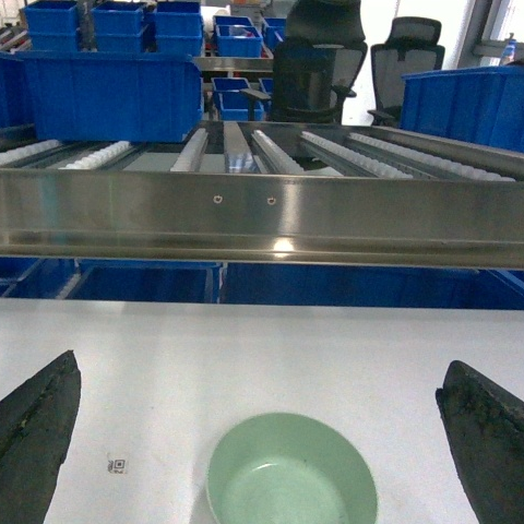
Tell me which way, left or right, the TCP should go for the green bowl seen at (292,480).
right
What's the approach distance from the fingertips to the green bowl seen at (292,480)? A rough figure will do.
~0.14 metres
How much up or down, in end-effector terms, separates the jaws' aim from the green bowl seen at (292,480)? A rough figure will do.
0.26 metres down
